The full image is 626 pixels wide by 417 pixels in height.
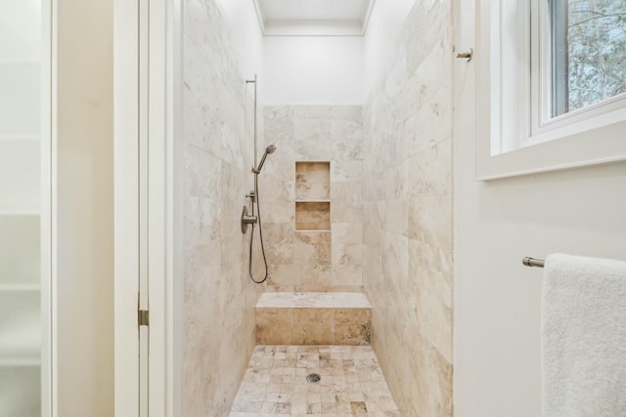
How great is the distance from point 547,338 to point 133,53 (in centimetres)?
137

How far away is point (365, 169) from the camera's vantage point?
114 inches

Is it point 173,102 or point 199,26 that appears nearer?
point 173,102

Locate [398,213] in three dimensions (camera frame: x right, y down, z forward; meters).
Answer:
(0.51, 0.03, 1.71)

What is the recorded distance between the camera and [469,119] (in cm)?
94

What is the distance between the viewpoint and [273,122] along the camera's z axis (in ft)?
9.84

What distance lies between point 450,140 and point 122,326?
1.34 meters

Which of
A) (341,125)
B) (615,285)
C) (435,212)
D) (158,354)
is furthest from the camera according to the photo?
(341,125)

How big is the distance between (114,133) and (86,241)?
475mm

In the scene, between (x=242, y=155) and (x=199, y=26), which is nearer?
(x=199, y=26)

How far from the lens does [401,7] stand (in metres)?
1.63

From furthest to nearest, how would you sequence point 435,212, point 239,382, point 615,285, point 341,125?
point 341,125 > point 239,382 > point 435,212 > point 615,285

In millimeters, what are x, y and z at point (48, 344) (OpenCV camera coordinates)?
(-946, 486, 1018)

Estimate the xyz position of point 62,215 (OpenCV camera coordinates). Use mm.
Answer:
(-921, 25, 1045)

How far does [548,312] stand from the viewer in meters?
0.52

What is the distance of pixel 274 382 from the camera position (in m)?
1.97

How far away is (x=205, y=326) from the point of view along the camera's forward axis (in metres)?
1.30

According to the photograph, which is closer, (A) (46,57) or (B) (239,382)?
(A) (46,57)

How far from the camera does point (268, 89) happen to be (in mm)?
3039

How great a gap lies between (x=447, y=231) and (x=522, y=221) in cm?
37

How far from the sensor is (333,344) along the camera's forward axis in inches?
99.1

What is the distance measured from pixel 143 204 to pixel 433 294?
45.9 inches

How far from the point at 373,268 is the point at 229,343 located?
4.35 feet
